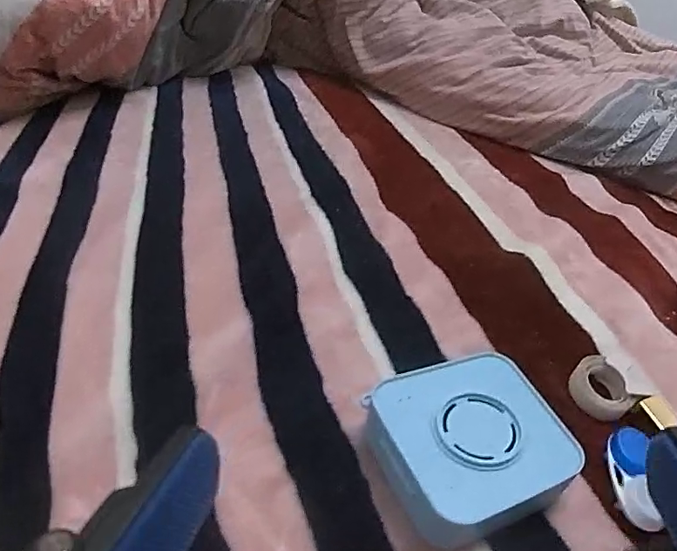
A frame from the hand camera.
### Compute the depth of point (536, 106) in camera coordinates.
0.593 m or so.

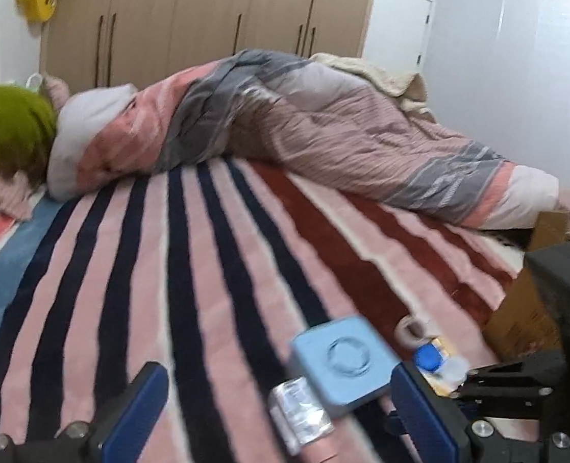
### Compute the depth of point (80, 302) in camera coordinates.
0.280 m or so.

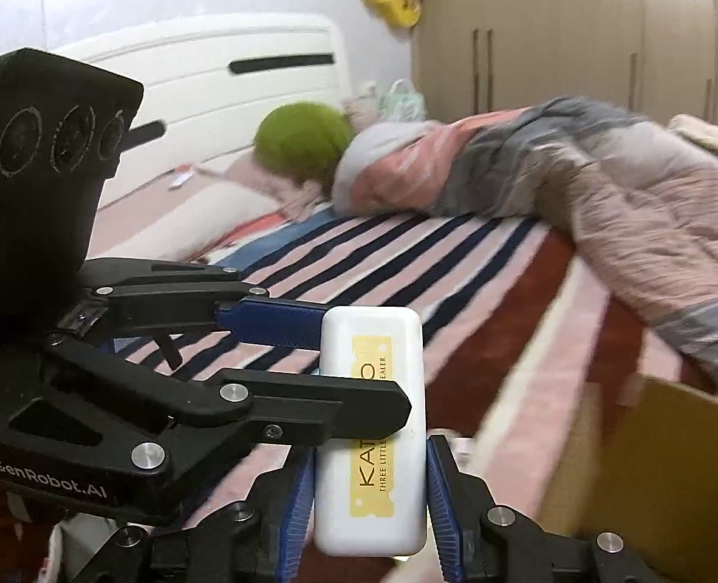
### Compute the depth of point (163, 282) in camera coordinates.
0.126 m or so.

